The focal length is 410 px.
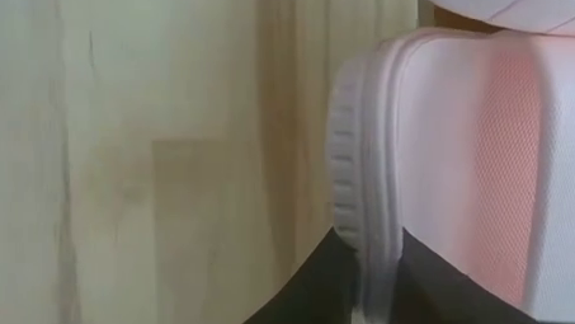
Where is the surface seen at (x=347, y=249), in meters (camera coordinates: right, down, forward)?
(0.013, 0.019, 0.088)

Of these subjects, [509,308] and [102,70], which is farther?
[102,70]

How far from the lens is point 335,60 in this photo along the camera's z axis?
0.297 m

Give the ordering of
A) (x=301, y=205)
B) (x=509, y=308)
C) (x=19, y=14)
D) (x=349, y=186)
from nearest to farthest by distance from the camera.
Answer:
(x=509, y=308) → (x=349, y=186) → (x=19, y=14) → (x=301, y=205)

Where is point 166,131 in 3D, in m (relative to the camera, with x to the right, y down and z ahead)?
(-0.074, -0.019, 0.267)

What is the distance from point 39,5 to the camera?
0.245 m

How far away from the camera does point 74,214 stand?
10.03 inches

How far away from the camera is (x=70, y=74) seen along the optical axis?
0.251 metres

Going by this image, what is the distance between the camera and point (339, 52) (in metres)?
0.297

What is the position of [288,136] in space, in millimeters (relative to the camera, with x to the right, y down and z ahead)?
(2, -18, 290)

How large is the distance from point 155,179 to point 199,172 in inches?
1.07

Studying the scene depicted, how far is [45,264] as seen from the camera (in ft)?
0.826

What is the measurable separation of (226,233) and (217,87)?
97mm

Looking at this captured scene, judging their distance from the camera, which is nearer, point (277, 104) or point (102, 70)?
point (102, 70)

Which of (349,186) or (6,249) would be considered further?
(6,249)

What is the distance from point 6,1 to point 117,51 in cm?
5.8

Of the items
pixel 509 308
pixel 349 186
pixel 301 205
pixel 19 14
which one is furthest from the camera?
pixel 301 205

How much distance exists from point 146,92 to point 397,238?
21.4 centimetres

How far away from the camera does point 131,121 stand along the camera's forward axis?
0.261 meters

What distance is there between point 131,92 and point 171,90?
23 millimetres

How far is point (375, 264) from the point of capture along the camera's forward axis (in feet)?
0.291

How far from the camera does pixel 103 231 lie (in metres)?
0.260

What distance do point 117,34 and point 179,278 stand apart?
15.6 centimetres
